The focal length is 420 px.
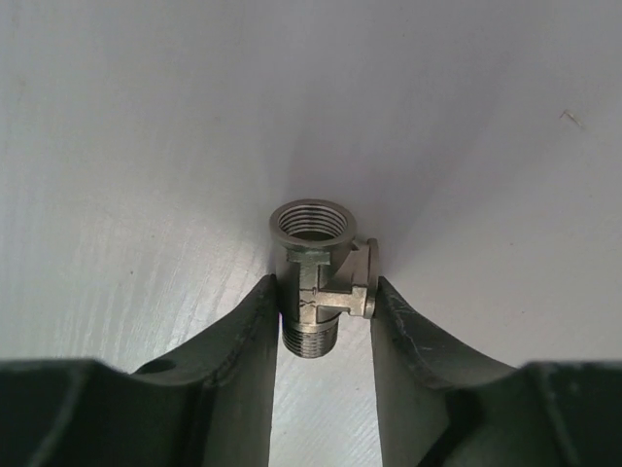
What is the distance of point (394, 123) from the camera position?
0.119m

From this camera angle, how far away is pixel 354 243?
0.133 metres

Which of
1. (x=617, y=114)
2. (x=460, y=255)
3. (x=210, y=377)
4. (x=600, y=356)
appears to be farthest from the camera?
(x=600, y=356)

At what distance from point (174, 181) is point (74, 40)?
44mm

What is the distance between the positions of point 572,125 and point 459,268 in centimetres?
5.7

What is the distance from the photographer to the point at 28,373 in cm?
3.5

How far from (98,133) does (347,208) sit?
77mm

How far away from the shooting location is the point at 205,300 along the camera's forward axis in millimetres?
154

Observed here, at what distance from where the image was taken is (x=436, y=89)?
4.50 inches

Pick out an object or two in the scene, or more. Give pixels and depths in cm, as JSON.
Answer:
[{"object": "small silvery fitting", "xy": [317, 265], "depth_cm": 12.4}]

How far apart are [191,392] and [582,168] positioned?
0.423 feet

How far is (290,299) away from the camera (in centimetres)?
13.3

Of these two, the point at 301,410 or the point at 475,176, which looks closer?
the point at 475,176

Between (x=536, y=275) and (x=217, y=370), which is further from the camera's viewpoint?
(x=536, y=275)

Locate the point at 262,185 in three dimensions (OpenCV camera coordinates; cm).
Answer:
(-1.5, -1.5, 13.0)

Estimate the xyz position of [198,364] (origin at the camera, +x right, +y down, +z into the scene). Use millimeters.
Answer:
(-20, 23, 74)

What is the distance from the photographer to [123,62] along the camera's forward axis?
113 millimetres

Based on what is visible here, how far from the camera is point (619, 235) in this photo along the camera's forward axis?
0.448 feet
